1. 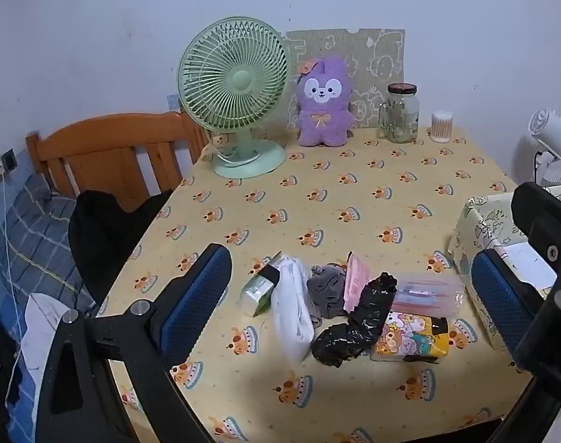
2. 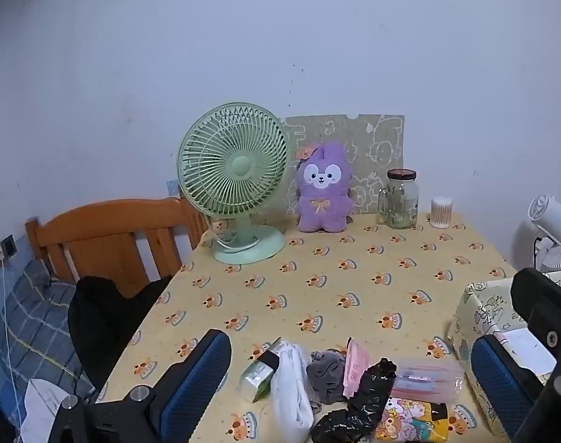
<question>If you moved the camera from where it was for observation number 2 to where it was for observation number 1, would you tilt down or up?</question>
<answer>down</answer>
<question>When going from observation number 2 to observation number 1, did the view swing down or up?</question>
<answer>down</answer>
